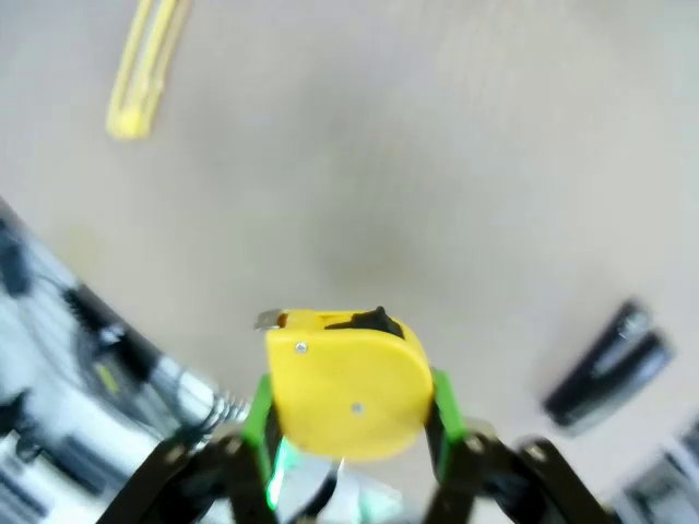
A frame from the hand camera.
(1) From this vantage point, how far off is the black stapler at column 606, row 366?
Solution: 250 millimetres
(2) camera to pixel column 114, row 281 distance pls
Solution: 251 millimetres
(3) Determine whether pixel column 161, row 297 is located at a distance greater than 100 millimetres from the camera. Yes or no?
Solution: Yes
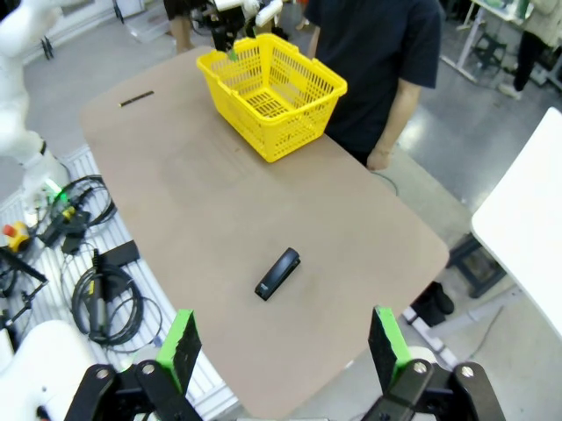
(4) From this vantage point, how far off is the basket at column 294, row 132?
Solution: 762 millimetres
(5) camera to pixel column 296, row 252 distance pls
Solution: 648 millimetres
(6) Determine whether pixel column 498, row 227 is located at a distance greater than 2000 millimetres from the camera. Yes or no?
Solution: No
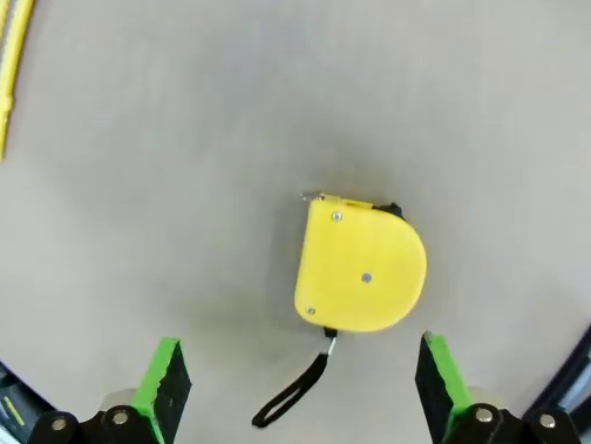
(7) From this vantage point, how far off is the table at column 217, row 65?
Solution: 183 millimetres
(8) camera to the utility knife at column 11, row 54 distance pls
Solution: 173 millimetres
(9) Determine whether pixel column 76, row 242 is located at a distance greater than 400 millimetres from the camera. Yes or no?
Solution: No
